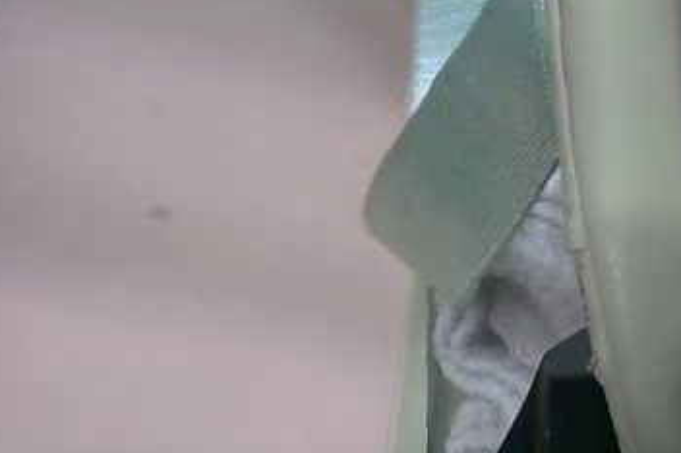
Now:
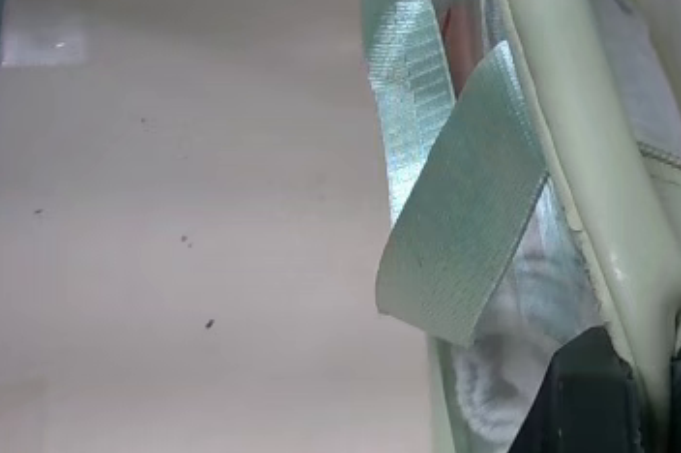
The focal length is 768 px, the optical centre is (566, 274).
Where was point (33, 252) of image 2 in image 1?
out of view
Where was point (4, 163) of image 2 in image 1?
out of view
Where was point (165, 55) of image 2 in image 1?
out of view
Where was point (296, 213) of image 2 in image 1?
[286, 103]
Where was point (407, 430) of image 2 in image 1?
[345, 377]
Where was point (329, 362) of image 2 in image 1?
[280, 281]
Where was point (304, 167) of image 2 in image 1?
[308, 51]
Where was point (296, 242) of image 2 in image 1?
[278, 136]
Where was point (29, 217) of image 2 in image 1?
out of view
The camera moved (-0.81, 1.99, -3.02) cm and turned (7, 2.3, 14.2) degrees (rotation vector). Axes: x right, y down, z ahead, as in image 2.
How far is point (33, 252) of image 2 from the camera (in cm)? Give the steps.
Same point in image 1: out of view, so can't triangulate
Estimated depth ≈ 23.3 cm
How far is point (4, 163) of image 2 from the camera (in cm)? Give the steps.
Same point in image 1: out of view, so can't triangulate
Estimated depth ≈ 24.7 cm
